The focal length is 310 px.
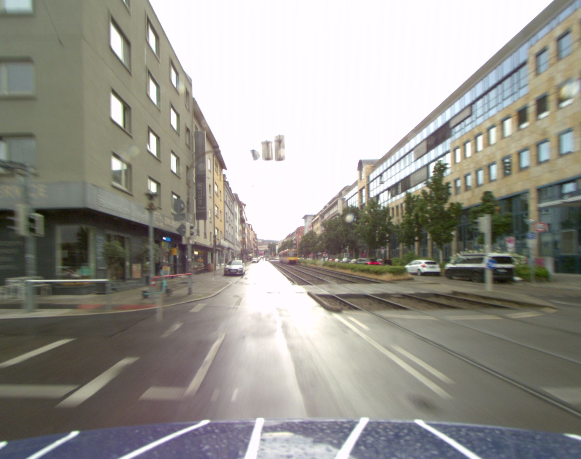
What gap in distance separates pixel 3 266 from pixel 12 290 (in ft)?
3.68

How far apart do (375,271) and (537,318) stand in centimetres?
1741

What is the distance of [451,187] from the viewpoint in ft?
103

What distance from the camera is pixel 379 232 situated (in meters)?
47.9

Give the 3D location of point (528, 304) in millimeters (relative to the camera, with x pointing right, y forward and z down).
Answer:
(7366, 10233, 2399)

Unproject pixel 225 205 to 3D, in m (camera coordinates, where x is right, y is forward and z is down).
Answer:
(-10.75, 49.74, -3.71)

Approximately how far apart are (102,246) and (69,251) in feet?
19.2

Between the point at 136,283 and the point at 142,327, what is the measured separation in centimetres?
936

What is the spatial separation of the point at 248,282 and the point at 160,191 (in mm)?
8420

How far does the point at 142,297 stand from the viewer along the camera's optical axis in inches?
427

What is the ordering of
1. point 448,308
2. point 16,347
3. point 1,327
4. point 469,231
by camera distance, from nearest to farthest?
point 16,347 → point 1,327 → point 448,308 → point 469,231

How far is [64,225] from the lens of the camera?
11.7m

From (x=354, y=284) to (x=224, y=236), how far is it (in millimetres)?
31705

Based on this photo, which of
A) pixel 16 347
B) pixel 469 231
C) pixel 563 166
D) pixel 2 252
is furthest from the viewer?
pixel 469 231

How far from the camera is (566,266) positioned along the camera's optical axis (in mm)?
22867

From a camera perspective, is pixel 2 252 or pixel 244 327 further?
pixel 2 252

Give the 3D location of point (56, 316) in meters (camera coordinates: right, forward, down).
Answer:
(-6.79, 8.08, 2.48)

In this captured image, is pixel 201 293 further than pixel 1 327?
Yes

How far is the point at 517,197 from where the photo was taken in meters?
27.5

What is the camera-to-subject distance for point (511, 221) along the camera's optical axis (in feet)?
79.9

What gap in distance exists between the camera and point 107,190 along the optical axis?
1292 cm

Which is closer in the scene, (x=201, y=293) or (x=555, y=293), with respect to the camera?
(x=201, y=293)

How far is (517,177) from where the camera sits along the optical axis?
27.4 m
